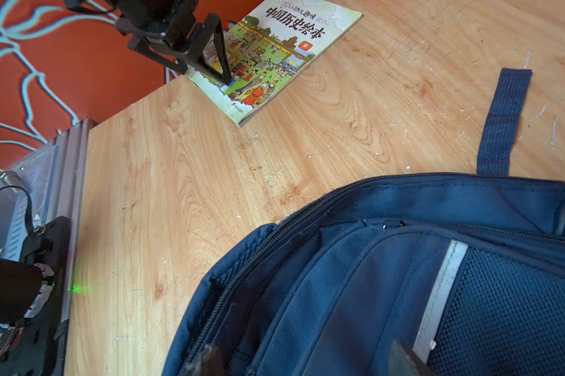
To bring the camera into contact with one of the zipper at (229, 291) or the picture book at (267, 62), which needs less travel?
Answer:
the zipper
Were the photo printed and hung upside down on a wall, which of the picture book at (267, 62) or the zipper at (229, 291) would be seen nearer the ceiling?
Answer:
the zipper
To make the zipper at (229, 291) as far from the camera as the picture book at (267, 62), which way would the zipper at (229, 291) need to move, away from the camera or toward the camera?
Answer:
away from the camera
